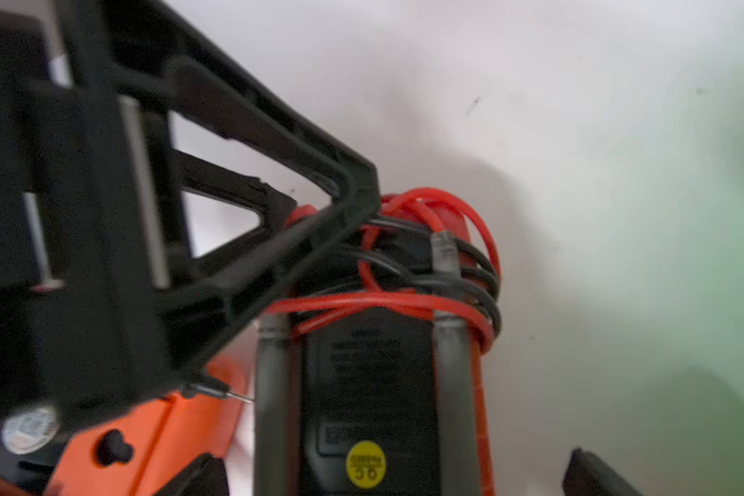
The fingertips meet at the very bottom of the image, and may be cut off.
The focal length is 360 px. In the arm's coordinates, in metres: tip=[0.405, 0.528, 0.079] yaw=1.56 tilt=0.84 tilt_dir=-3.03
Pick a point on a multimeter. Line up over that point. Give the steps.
Multimeter: pixel (373, 392)
Spot straight below the gripper: (396, 469)
Error right in the image ≈ -0.007 m
Error up in the image ≈ 0.019 m
Image right, in the arm's axes = (cos(yaw), sin(yaw)) = (cos(1.56), sin(1.56)) = (0.011, 1.000)
Image up, in the arm's axes = (-sin(yaw), cos(yaw)) = (-1.000, 0.011)
Move = error right * image right + error up * image up = -0.007 * (0.011, 1.000) + 0.019 * (-1.000, 0.011) = (-0.019, -0.007) m
Target = tip + move = (0.405, 0.528) + (-0.019, -0.007) = (0.386, 0.521) m
Length of the move = sqrt((-0.019)^2 + (-0.007)^2) = 0.02025 m
Lined up already (within 0.02 m)? 0.02025 >= 0.02, so no
